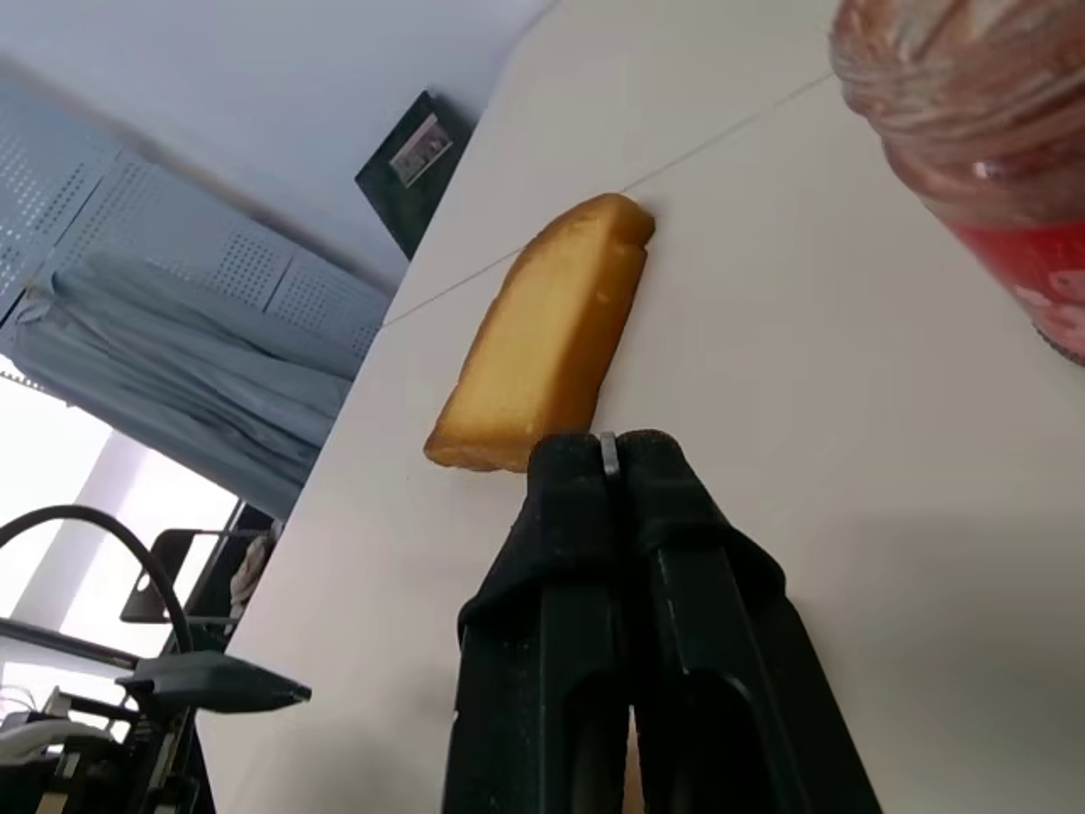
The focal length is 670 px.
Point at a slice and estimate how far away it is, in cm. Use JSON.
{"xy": [548, 338], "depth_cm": 29.5}
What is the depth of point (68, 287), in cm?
126.8
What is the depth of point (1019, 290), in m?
0.12
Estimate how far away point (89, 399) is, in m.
1.26
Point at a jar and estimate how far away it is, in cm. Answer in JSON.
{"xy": [970, 85], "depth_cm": 9.0}
